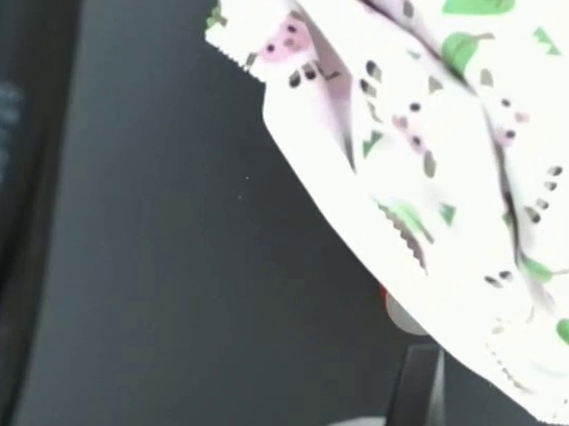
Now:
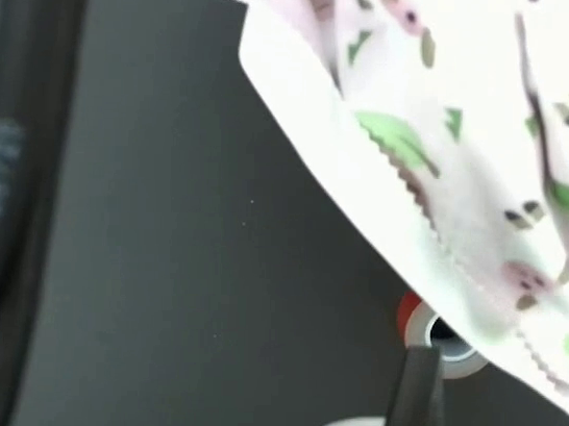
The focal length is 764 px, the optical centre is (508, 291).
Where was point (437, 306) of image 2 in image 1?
[427, 327]
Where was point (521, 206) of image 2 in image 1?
[497, 274]
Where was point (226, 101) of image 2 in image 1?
[221, 86]
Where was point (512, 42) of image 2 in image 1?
[494, 162]
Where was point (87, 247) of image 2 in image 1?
[95, 218]
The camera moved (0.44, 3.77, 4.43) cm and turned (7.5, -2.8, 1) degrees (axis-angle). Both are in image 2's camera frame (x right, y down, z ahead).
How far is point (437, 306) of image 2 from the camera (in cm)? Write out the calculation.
Same point in image 1: (427, 327)
Lens distortion: small
With the camera's turn undone = (427, 327) rotated by (-7.5, 2.8, -1) degrees = (465, 429)
Shift in y = 429 − 306 = 123 px
Pixels from centre = 429 − 291 = 138 px
Depth = (focal length × move down − pixels from centre × move ahead) ÷ shift = (764 × 3.77 − 138 × 4.43) ÷ 123 = (2880.28 − 611.34) ÷ 123 = 2268.94 ÷ 123 = 18.4 cm
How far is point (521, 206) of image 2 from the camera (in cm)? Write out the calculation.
Same point in image 1: (497, 274)
Lens distortion: small
With the camera's turn undone = (497, 274) rotated by (-7.5, 2.8, -1) degrees = (535, 374)
Shift in y = 374 − 206 = 168 px
Pixels from centre = 374 − 291 = 83 px
Depth = (focal length × move down − pixels from centre × move ahead) ÷ shift = (764 × 3.77 − 83 × 4.43) ÷ 168 = (2880.28 − 367.69) ÷ 168 = 2512.59 ÷ 168 = 15.0 cm
